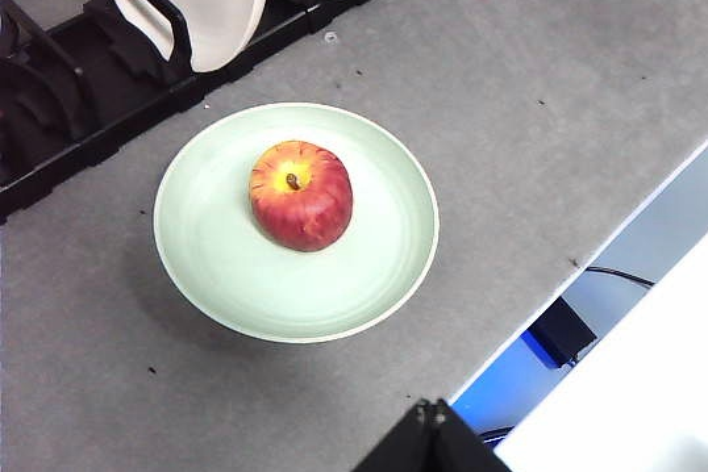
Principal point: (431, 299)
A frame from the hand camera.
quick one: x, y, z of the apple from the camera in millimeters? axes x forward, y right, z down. [399, -88, -76]
